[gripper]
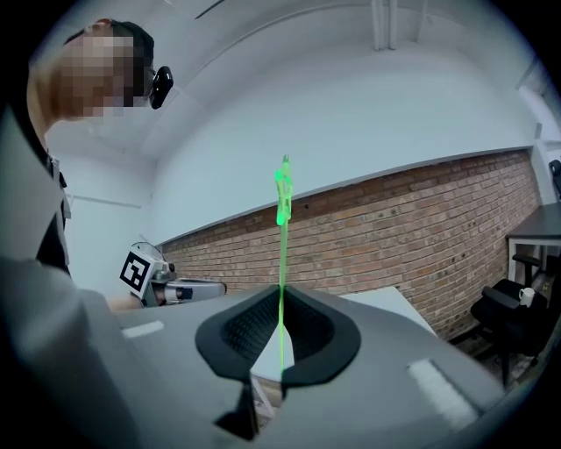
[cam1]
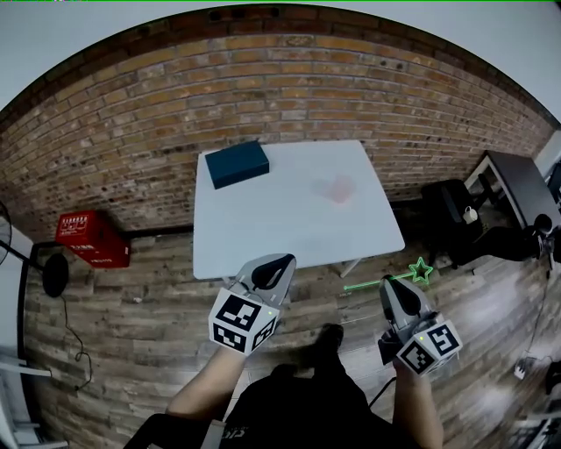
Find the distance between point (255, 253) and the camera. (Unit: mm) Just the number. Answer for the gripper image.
1033
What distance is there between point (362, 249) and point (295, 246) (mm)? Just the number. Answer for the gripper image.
435
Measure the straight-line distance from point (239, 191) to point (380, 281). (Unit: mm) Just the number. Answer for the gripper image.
1141
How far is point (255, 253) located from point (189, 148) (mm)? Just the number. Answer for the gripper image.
1594
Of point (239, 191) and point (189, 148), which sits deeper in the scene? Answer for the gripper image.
point (189, 148)
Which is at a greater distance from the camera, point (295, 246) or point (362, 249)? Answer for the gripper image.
point (295, 246)
